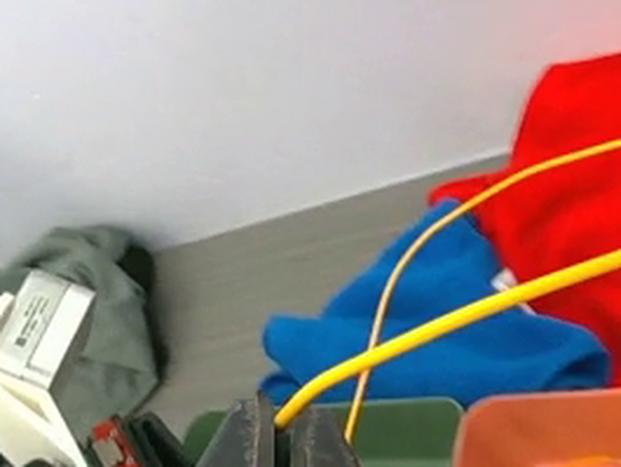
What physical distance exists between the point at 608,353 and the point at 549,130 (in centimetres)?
16.0

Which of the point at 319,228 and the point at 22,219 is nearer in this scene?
the point at 319,228

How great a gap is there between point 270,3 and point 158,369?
27.2cm

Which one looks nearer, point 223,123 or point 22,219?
point 223,123

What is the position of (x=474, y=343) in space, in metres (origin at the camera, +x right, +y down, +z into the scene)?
(0.077, 0.052, 0.429)

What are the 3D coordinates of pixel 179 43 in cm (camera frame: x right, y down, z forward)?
(-8.3, -11.9, 59.4)

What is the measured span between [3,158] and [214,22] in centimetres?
26.2

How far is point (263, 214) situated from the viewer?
27.96 inches

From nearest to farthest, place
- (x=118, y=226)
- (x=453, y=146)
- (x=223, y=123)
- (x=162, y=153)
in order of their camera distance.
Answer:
(x=453, y=146) → (x=223, y=123) → (x=162, y=153) → (x=118, y=226)

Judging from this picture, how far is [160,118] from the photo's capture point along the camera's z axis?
0.653 metres

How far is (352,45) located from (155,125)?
0.173m

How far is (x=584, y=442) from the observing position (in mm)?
396

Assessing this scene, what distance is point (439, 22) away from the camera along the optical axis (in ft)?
1.734

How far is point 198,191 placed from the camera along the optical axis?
0.708m

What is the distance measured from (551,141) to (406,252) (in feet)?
0.332

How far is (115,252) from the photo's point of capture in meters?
0.730

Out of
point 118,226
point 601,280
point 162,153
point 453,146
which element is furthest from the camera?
point 118,226

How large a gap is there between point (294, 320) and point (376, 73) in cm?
16.2

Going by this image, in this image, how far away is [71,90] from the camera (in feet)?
2.151

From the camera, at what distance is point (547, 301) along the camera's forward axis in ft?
1.408

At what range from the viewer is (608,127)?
0.473 m

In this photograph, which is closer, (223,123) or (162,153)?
(223,123)

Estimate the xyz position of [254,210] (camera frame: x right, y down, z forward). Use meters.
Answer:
(-0.043, -0.017, 0.708)
